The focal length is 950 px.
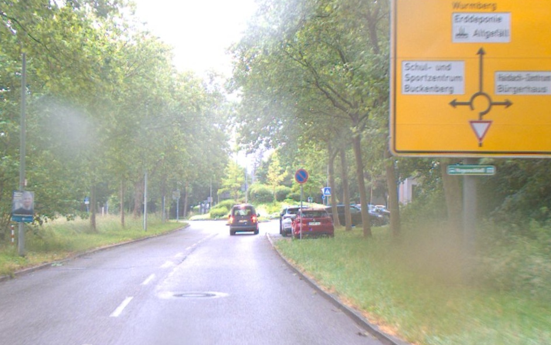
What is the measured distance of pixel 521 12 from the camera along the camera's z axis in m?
15.3

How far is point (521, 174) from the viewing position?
32.9m

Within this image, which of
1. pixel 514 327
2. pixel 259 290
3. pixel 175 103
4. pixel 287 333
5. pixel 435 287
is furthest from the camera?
pixel 175 103

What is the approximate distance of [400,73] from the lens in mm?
15351

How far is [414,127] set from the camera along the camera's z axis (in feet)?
50.1

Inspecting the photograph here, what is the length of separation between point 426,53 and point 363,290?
3.77 m

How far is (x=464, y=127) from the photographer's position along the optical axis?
50.3 ft

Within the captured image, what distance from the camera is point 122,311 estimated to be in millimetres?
14153

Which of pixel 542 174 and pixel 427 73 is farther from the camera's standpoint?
pixel 542 174

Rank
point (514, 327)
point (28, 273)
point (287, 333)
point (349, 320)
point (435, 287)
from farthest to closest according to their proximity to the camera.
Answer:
point (28, 273)
point (435, 287)
point (349, 320)
point (287, 333)
point (514, 327)

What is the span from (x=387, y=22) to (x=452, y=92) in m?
1.49

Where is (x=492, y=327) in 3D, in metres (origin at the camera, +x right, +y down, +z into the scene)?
(2.41, 1.64, 10.57)

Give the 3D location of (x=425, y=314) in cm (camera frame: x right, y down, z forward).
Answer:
(185, 167, 1170)

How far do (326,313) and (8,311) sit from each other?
4.99 meters

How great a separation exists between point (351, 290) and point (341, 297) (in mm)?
264

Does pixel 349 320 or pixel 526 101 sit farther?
pixel 526 101

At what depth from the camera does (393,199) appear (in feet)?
50.7

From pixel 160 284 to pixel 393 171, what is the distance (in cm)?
606

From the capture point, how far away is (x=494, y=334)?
31.1 ft

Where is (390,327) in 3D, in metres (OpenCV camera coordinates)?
(1.40, 1.79, 11.50)

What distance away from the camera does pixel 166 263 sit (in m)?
26.7

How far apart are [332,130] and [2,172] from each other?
1756cm

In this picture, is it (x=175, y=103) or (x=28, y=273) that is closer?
(x=28, y=273)
